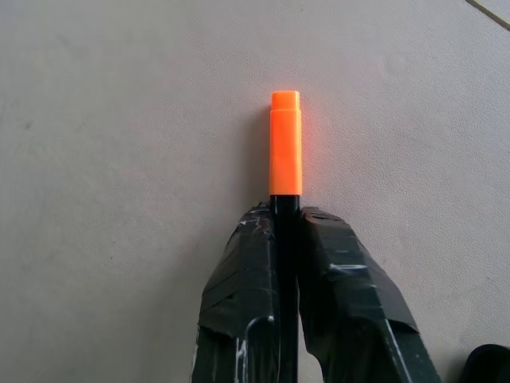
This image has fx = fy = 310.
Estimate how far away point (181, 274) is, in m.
0.097
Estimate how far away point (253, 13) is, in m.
0.102
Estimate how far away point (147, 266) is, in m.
0.099
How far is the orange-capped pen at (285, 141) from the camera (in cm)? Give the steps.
Real size ~ 3.2 cm
Opposite edges: (285, 90), (285, 195)
Size in the image = 195 - 90 = 105 px
Distance from the camera = focal length * real size / size in the image = 310 * 3.2 / 105 = 9.4 cm
